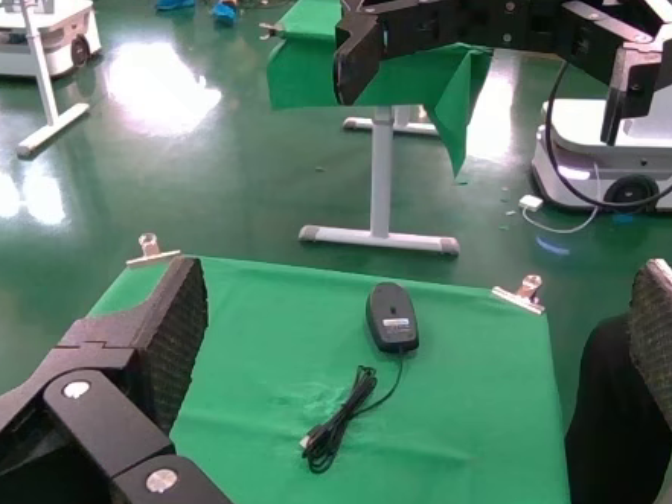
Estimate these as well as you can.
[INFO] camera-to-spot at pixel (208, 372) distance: 32 inches
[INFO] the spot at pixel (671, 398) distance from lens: 5 inches
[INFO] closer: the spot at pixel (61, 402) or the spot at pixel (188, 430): the spot at pixel (61, 402)
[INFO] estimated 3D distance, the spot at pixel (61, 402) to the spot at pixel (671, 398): 4 inches
